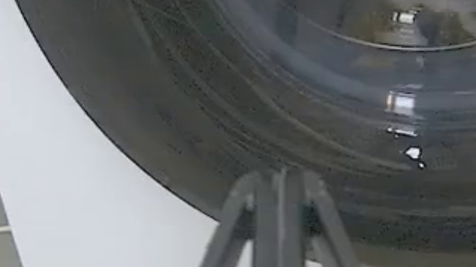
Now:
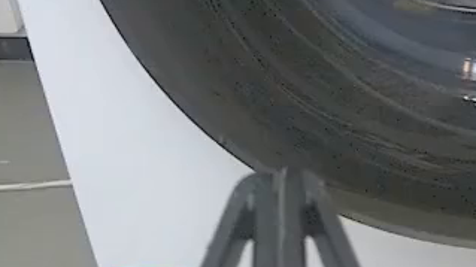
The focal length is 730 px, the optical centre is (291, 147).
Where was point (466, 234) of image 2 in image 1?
[401, 266]
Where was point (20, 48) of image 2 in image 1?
out of view
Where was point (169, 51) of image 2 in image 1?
[104, 89]
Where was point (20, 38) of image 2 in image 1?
out of view
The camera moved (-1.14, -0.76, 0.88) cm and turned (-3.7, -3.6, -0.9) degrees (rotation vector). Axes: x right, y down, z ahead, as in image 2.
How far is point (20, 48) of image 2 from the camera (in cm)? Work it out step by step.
Match in image 1: out of view, so can't triangulate
Depth ≈ 115.8 cm
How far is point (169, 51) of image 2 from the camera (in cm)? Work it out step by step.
Match in image 1: (104, 89)
Lens distortion: small
Without the rotation = (104, 89) rotated by (3.7, 3.6, 0.9) degrees = (152, 40)
Shift in x = 152 − 169 = -17 px
Pixels from centre = 152 − 291 = -139 px
Depth = (focal length × move right − pixels from centre × move ahead) ÷ shift = (730 × (-1.14) − (-139) × 0.88) ÷ (-17) = (-832.2 − (-122.32)) ÷ (-17) = -709.88 ÷ (-17) = 41.8 cm
